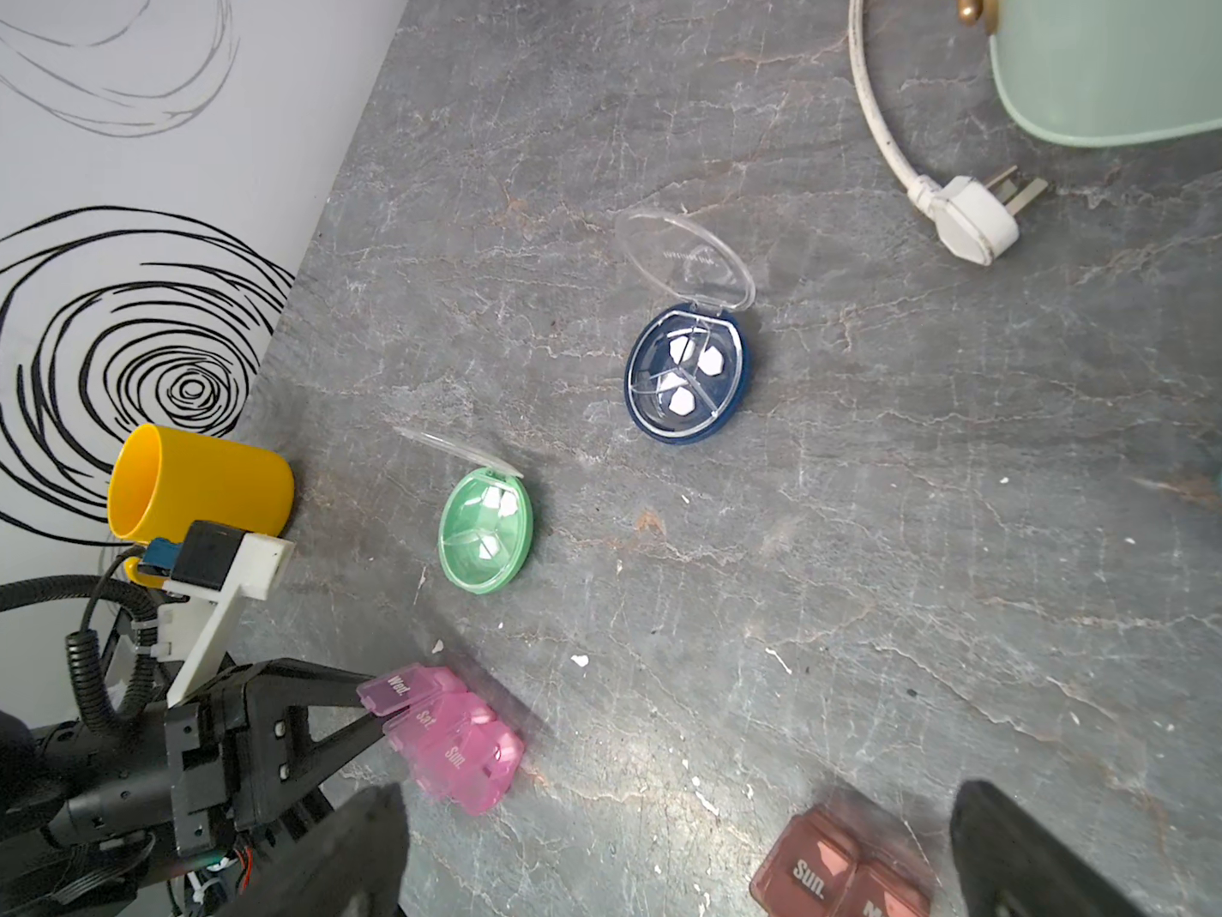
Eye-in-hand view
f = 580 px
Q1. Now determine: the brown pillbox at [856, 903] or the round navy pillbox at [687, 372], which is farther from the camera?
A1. The round navy pillbox

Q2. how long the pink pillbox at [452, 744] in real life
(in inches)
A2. 4 in

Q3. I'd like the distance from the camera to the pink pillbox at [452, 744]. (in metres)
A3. 0.33 m

